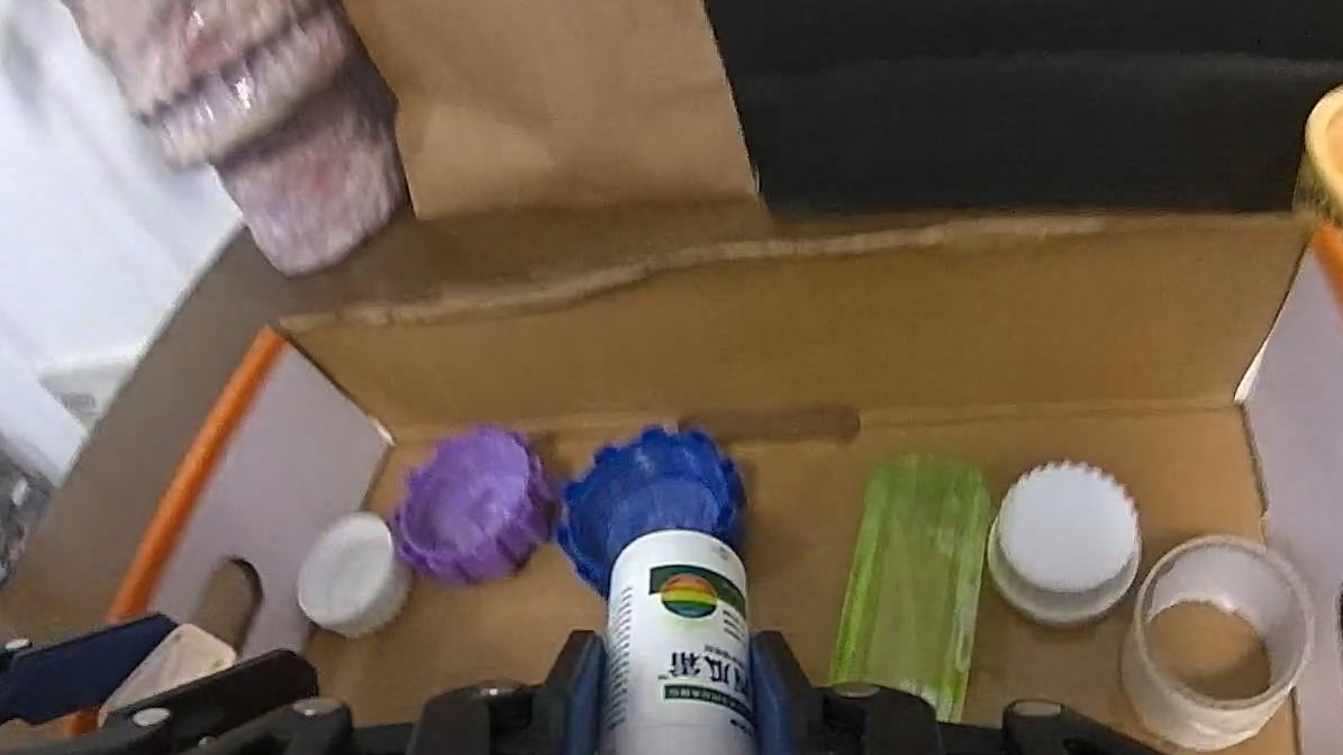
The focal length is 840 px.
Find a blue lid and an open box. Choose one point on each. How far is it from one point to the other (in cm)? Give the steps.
Blue lid: pixel (653, 497), depth ≈ 23.6 cm
Open box: pixel (899, 296), depth ≈ 21.2 cm
Gap across the image ≈ 8.4 cm
Depth gap = 23.6 - 21.2 = 2.4 cm
Distance = √(gap across the image² + depth gap²) = √(8.4² + 2.4²) = 8.7 cm
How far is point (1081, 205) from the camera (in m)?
0.284
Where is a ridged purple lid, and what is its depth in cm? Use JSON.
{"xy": [479, 503], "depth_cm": 25.8}
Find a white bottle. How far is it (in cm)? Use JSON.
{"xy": [680, 655], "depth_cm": 13.2}
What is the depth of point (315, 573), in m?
0.270
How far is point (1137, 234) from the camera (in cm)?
17.8
